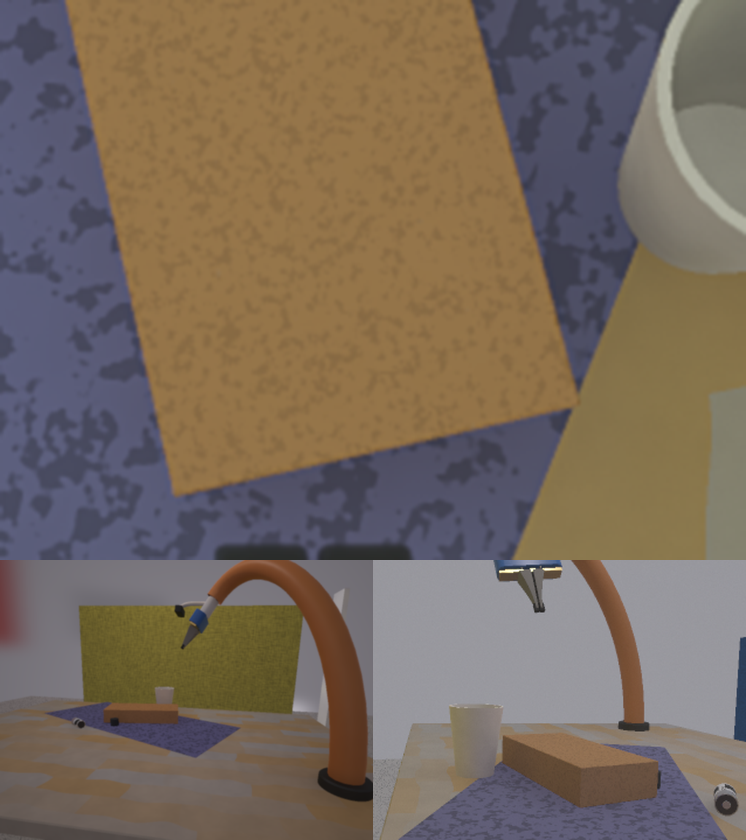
Query: Depth to the box at [278, 55], please.
A. 34 centimetres
B. 49 centimetres
Result: A
Query: Depth to pixel [332, 195], please.
A. 23 centimetres
B. 33 centimetres
Result: B
Query: Depth to pixel [95, 466], please.
A. 128 centimetres
B. 69 centimetres
C. 37 centimetres
Result: C
Query: Depth to pixel [281, 18], please.
A. 63 centimetres
B. 34 centimetres
Result: B
Query: Depth to pixel [57, 206], please.
A. 179 centimetres
B. 83 centimetres
C. 38 centimetres
D. 390 centimetres
Result: C
Query: Depth to pixel [55, 21], please.
A. 39 centimetres
B. 20 centimetres
C. 5 centimetres
D. 10 centimetres
Result: A
Query: What depth does the camera see pixel [1, 495] at?
A. 37 centimetres
B. 21 centimetres
C. 7 centimetres
D. 12 centimetres
Result: A
Query: From this vantage point, how far off is pixel [390, 321]?
A. 62 centimetres
B. 116 centimetres
C. 33 centimetres
D. 220 centimetres
Result: C
